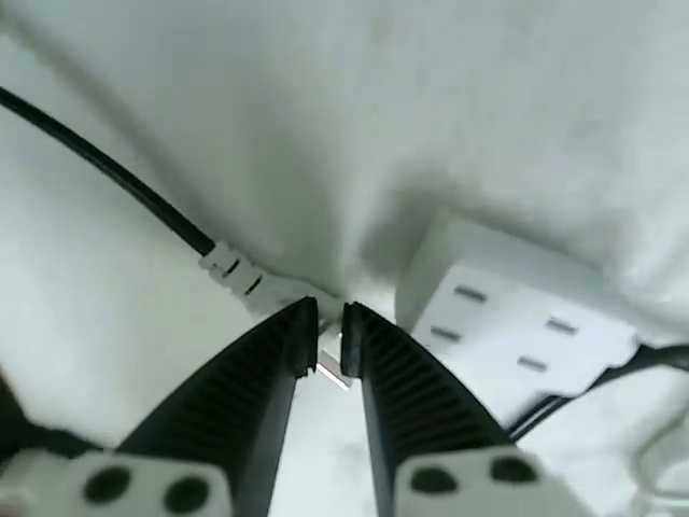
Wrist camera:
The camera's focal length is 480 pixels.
Estimate the distance from the camera to the white outlet block at (517, 324). Reply in plain English.
The camera sees the white outlet block at (517, 324) at a depth of 10.9 centimeters.
what is distance of the white two-prong plug at (266, 289) to the camera
Reply in plain English.
Measured from the camera, the white two-prong plug at (266, 289) is 12.5 centimeters away.
What's the distance from my viewpoint to the point at (69, 147)? Reply in plain English.
The scene depth at the point at (69, 147) is 10.6 centimeters.
depth from camera for the point at (22, 190)
Reply in plain English.
From the lens, the point at (22, 190) is about 11.6 centimeters away.
Is the point at (429, 372) less than 20 centimeters out from the lens?
yep
Please report the distance between the lens and the point at (557, 183). Reply in plain English.
From where the picture was taken, the point at (557, 183) is about 10.3 centimeters away.
Let me check the distance from the point at (506, 320) to the white outlet block at (517, 324). Reply in plain English.
The point at (506, 320) and the white outlet block at (517, 324) sit about 0.3 centimeters from each other.
